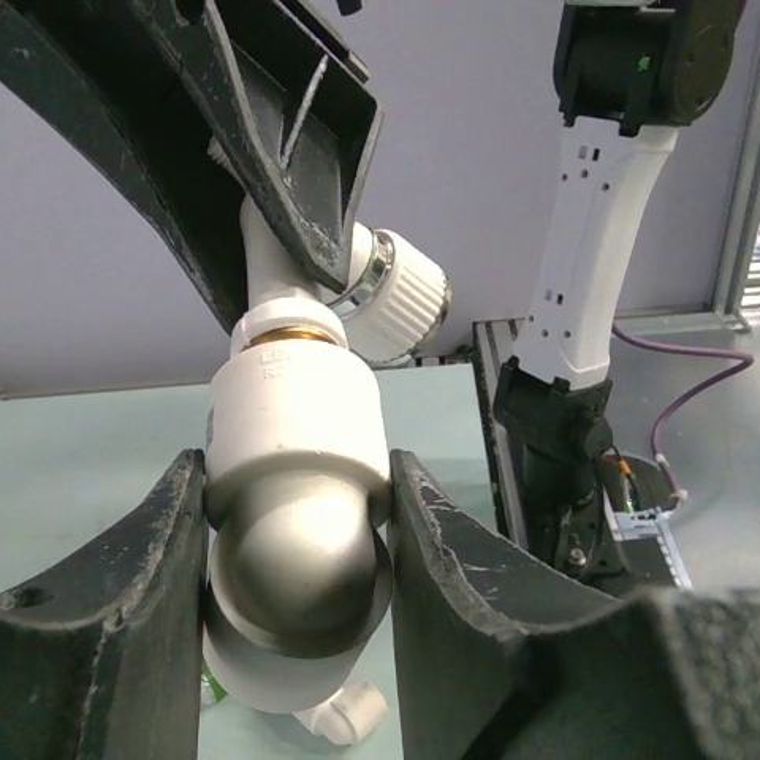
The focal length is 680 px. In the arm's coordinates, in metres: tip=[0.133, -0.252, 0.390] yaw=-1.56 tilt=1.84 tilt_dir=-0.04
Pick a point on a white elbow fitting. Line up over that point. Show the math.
White elbow fitting: pixel (298, 452)
Where the gripper would land: (308, 462)
Gap right in the image ≈ 0.002 m
Gap up in the image ≈ -0.021 m
Image right, in the arm's axes = (cos(yaw), sin(yaw)) = (cos(-1.56), sin(-1.56)) = (0.011, -1.000)
Image up, in the arm's axes = (-sin(yaw), cos(yaw)) = (1.000, 0.011)
Move = gap right × image right + gap up × image up = 0.002 × (0.011, -1.000) + (-0.021) × (1.000, 0.011) = (-0.021, -0.002) m
New position = tip + move = (0.133, -0.252) + (-0.021, -0.002) = (0.112, -0.254) m
Distance to move = √((-0.021)² + (-0.002)²) = 0.021 m
Lined up before the move (within 0.02 m)? 0.021 ≥ 0.02, so no
